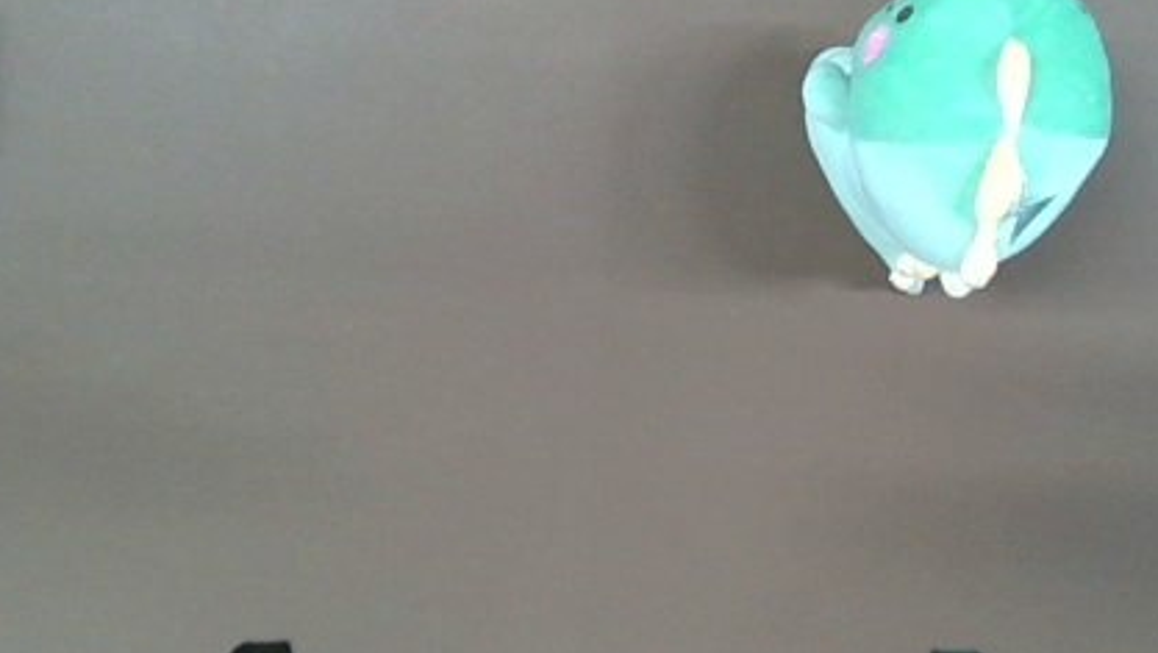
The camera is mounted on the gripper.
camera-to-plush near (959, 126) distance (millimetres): 400
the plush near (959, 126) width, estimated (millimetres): 108
